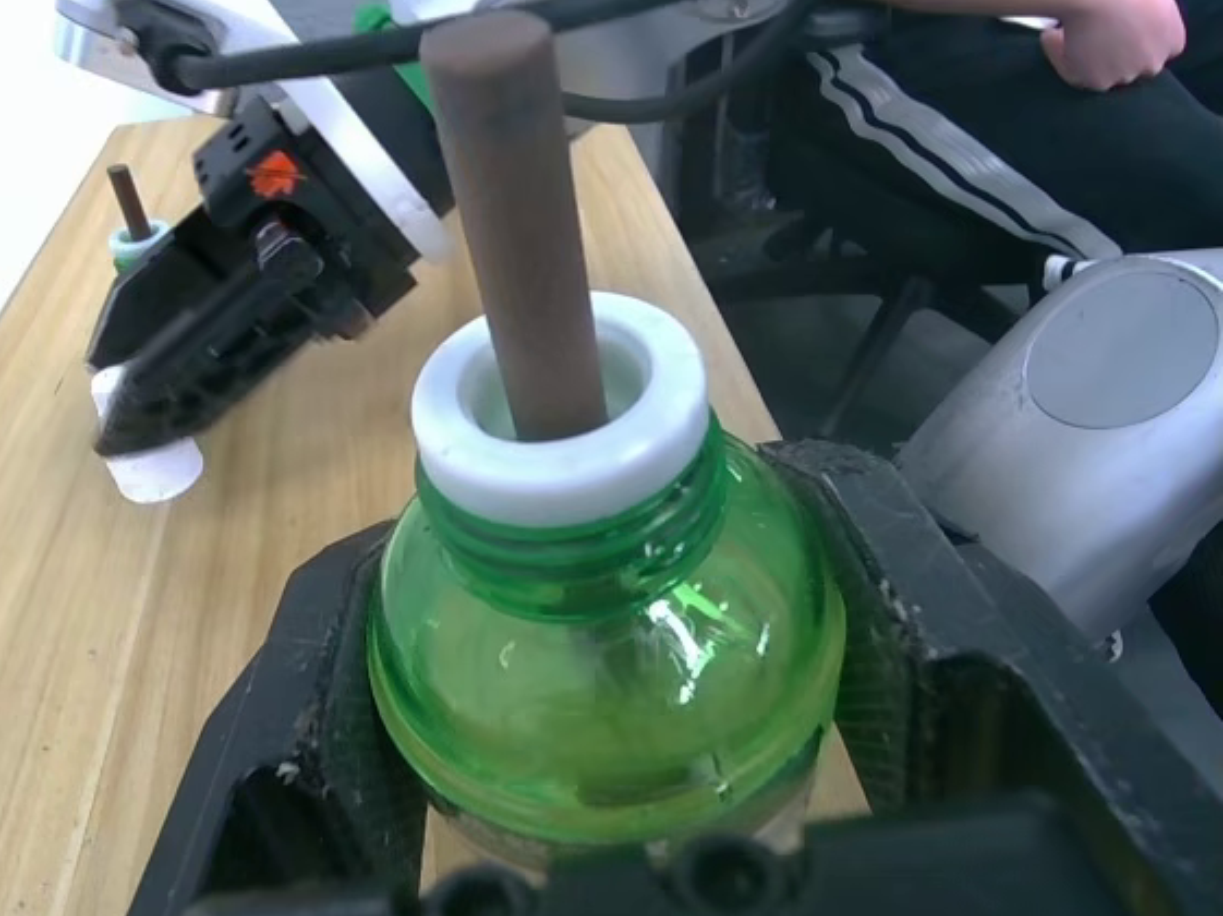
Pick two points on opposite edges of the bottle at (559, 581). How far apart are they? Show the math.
Physical size ≈ 4.1 cm
Opposite edges: (370, 614), (817, 538)
Size in the image = √((817 - 370)² + (614 - 538)²) = 453 px
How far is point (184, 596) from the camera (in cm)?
23.3
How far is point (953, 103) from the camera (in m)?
0.755
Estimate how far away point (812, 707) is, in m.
0.072
